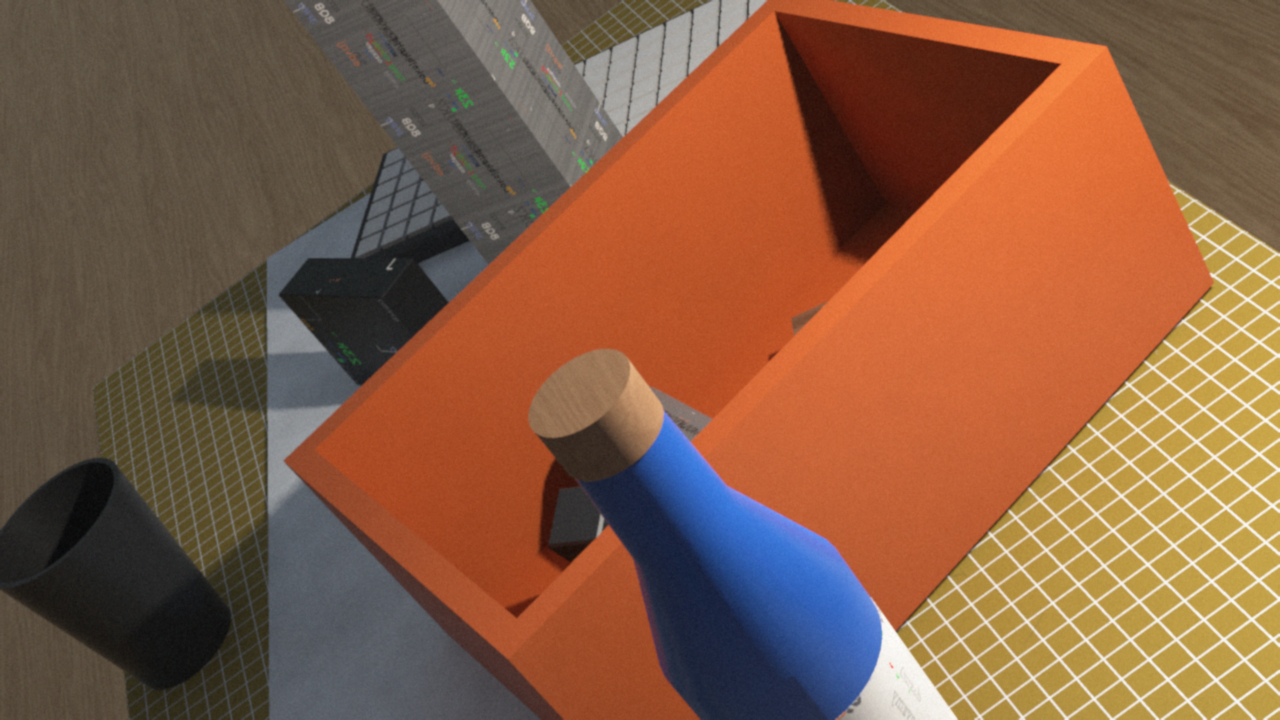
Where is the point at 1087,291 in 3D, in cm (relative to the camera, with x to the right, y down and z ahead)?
(16.6, -2.5, 65.0)

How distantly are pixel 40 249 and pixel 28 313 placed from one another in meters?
0.241

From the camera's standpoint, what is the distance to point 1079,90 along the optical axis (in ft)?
2.035

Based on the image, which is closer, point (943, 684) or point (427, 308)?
point (943, 684)

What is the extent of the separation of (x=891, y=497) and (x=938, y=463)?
0.023 metres

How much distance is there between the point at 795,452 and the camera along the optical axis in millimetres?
596

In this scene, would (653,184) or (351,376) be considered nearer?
(653,184)

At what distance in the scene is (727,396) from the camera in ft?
2.602

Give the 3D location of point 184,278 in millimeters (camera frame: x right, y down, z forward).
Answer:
(-747, -134, 2870)

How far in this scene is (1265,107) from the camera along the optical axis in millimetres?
1762

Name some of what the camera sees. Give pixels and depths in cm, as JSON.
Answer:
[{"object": "cup", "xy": [112, 575], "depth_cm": 82.1}]

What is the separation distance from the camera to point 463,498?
2.477ft

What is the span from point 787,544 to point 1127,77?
157.1 centimetres

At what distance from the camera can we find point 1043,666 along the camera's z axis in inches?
23.73

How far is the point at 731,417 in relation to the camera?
0.584m

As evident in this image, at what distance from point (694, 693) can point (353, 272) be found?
485 millimetres

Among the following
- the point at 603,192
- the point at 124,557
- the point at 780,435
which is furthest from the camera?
the point at 124,557

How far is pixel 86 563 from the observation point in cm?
81.1
